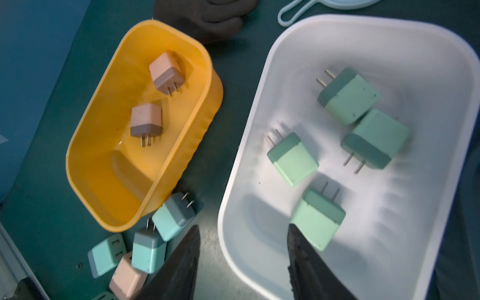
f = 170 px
Please report the offset of the green plug from the fingertips as a signed x, y, z triple in inches along the camera axes x right, y down, z forward.
=> [3.0, 0.9, 3.2]
Measured from the gripper fingertips, where does the plugs sit? Use inches and the camera axes x right, y down, z forward, and give x, y, z.
=> [2.2, -1.4, 3.6]
